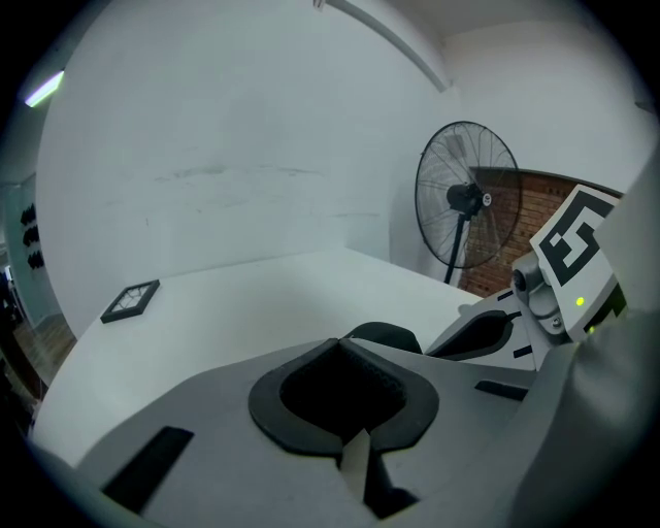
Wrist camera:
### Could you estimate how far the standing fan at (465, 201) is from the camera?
62.8 centimeters

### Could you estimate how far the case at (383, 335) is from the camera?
13.1 centimeters

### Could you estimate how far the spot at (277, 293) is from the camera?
29.2 centimeters

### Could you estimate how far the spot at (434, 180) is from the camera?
59.0 centimeters

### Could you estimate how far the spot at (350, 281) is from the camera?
35.6 centimeters

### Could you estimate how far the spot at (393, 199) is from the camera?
73.8 centimeters

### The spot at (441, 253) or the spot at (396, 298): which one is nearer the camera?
the spot at (396, 298)

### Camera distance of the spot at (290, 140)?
40.9 centimeters

